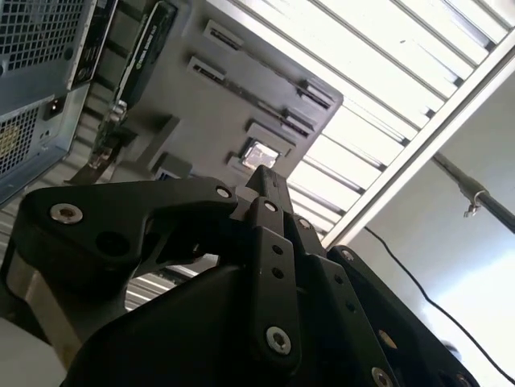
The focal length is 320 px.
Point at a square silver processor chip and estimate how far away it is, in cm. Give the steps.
Pixel: (258, 155)
Endpoints: (246, 150), (272, 165)
Apparent size = sqrt((272 - 246)**2 + (165 - 150)**2) = 30 px
Actual size ~ 3.5 cm
Distance = focal length * actual size / apparent size = 320 * 3.5 / 30 = 37.3 cm
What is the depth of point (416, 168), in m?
0.388
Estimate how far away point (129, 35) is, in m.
0.315
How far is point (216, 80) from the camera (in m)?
0.327
